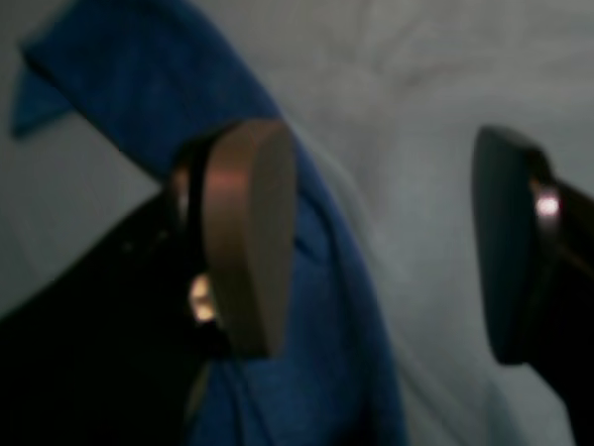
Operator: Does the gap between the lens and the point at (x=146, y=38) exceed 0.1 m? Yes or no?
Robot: yes
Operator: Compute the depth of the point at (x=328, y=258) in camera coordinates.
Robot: 22.7 cm
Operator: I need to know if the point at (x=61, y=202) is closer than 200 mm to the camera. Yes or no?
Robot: no
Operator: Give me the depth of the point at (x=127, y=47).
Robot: 33.6 cm
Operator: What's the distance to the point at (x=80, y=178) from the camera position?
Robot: 33.3 cm
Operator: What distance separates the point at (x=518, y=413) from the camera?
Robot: 17.8 cm
